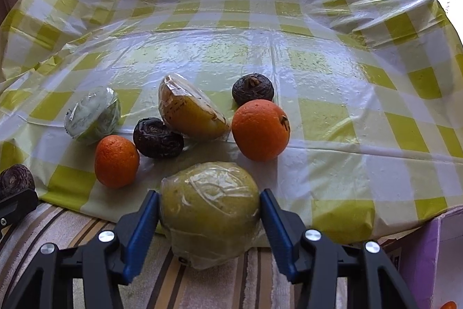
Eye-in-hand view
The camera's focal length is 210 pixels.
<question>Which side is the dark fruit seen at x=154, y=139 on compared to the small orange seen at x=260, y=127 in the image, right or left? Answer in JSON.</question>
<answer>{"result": "left"}</answer>
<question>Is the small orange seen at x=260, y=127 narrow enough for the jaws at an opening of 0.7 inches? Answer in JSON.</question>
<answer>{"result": false}</answer>
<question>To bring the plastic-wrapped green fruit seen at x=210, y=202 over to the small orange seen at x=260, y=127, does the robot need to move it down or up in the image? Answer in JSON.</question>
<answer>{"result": "up"}</answer>
